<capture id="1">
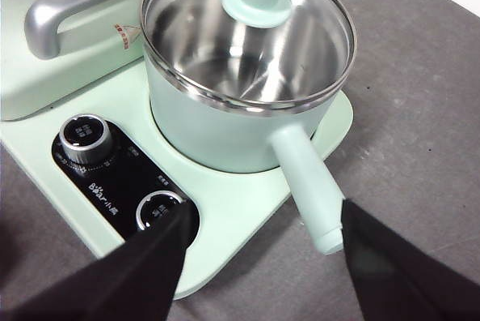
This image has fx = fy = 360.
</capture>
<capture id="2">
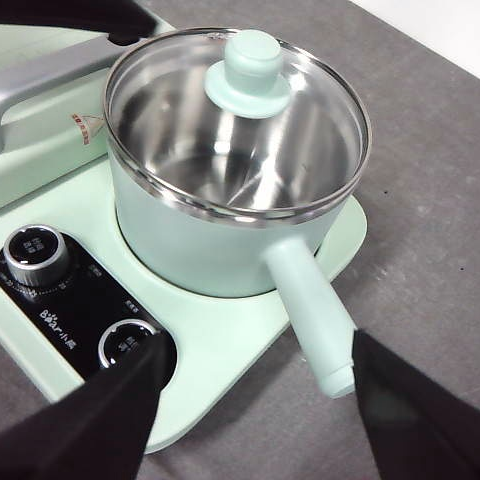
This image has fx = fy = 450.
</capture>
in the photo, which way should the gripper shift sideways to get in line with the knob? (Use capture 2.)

Left

